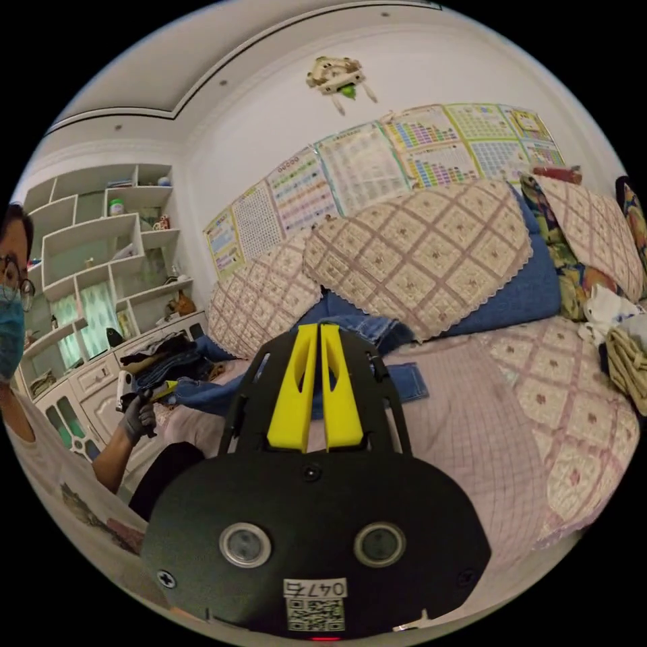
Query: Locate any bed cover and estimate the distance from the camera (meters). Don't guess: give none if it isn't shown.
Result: column 471, row 417, 0.36 m
